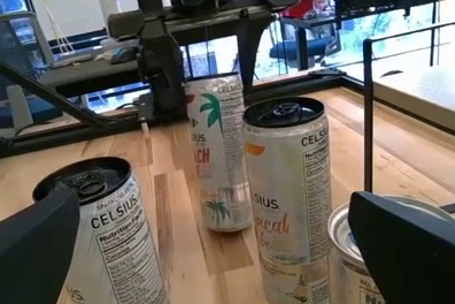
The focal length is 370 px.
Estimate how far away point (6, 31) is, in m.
2.221
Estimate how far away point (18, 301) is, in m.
0.074
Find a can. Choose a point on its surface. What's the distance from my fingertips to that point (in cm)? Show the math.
Where the fingertips would meet: pixel (225, 203), depth ≈ 10.9 cm
Can: pixel (287, 129), depth ≈ 22.8 cm
Forward = object depth - fingertip depth = 22.8 - 10.9 = 11.9 cm
Right of the fingertips ≈ 5.0 cm
Down from the fingertips ≈ -2.5 cm
Total distance = sqrt(forward^2 + right^2 + down^2) = sqrt(11.9^2 + 5.0^2 + (-2.5)^2) = 13.1 cm
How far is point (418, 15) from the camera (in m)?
2.635
